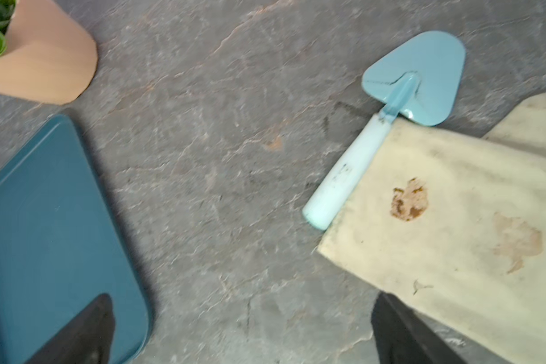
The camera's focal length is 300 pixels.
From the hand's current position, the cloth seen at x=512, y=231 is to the right.
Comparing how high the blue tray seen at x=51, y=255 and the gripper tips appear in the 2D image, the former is higher.
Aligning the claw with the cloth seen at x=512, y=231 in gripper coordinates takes 195 mm to the right and 63 mm down.
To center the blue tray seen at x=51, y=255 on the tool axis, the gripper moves 245 mm to the left and 201 mm down.
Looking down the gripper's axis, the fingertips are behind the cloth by 107 mm.
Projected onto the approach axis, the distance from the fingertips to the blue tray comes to 216 mm.
